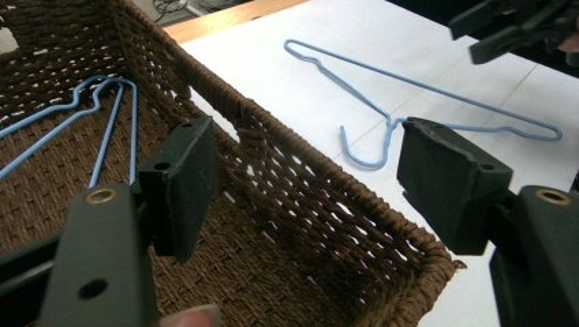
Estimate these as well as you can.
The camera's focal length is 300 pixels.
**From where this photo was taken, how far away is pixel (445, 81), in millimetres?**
438

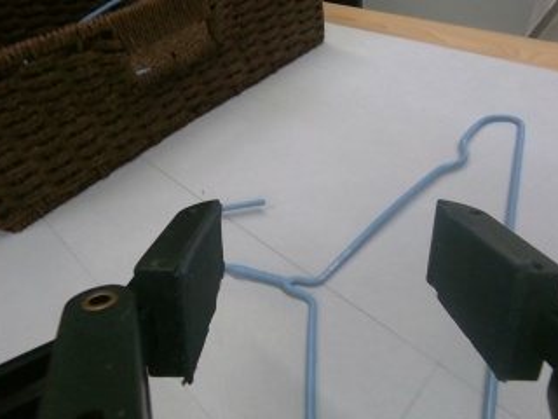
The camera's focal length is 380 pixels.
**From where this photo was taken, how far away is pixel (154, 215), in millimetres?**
287

